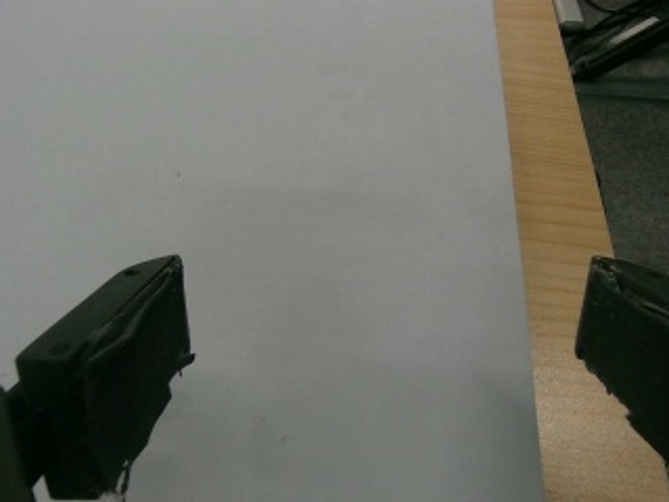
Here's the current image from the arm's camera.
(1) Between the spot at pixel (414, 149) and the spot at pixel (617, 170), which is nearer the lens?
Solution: the spot at pixel (414, 149)
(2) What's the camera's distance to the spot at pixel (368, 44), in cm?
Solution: 19.8 cm
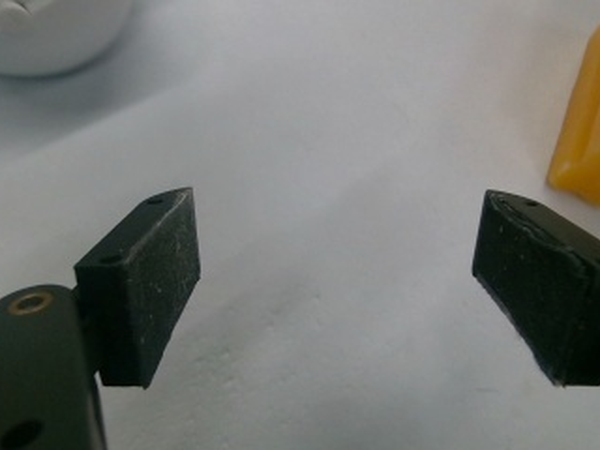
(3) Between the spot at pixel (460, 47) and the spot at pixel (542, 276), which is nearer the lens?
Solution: the spot at pixel (542, 276)
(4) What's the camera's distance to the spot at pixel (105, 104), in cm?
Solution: 17.8 cm
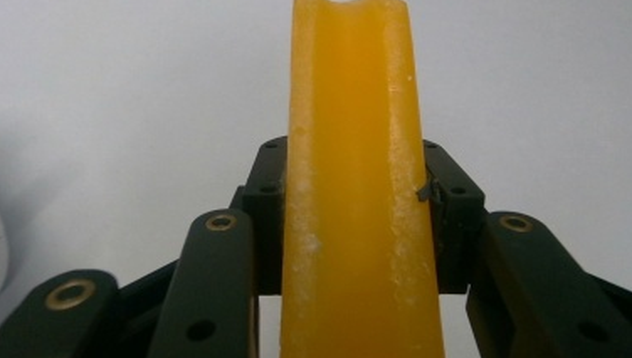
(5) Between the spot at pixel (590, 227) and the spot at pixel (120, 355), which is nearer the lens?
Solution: the spot at pixel (120, 355)
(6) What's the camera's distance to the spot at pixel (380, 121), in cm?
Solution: 8.6 cm
